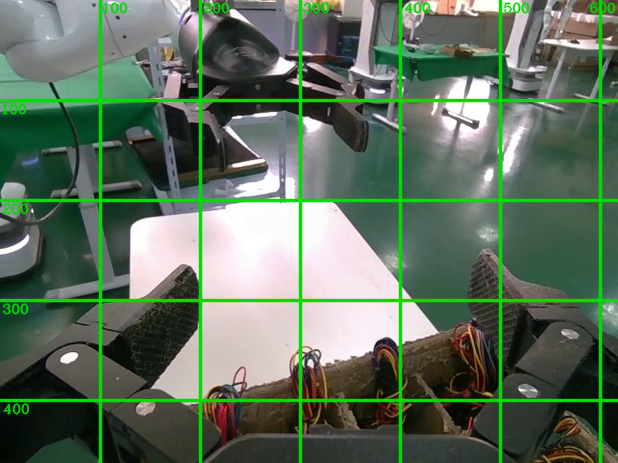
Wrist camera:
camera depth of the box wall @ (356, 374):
31.7 cm
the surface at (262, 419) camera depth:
30.0 cm
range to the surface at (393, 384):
30.8 cm
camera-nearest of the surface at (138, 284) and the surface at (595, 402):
the surface at (595, 402)
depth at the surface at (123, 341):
10.2 cm
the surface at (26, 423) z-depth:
8.3 cm
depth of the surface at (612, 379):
9.0 cm
